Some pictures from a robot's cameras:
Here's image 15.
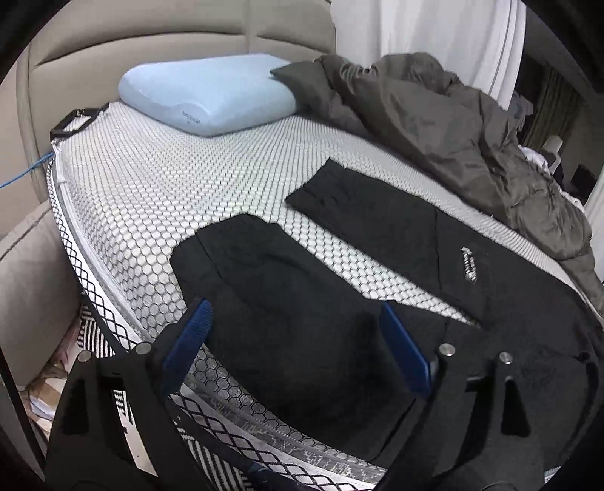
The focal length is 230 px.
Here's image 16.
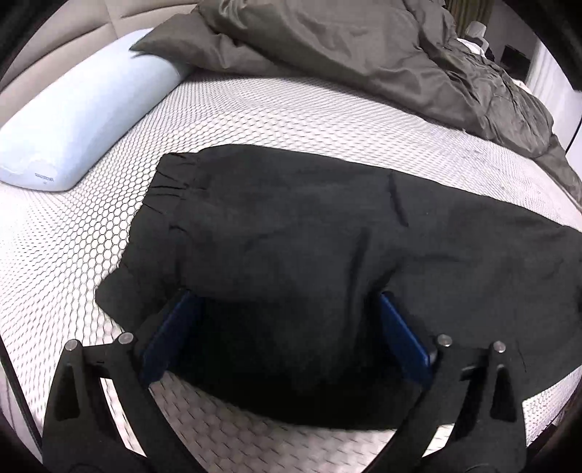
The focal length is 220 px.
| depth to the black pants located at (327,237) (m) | 0.15 |
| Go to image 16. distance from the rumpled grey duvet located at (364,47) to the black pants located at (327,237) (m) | 0.42 |
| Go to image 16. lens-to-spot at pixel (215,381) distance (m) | 0.10 |
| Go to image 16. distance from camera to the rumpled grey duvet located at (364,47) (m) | 0.32 |
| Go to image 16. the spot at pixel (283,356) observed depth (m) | 0.11 |
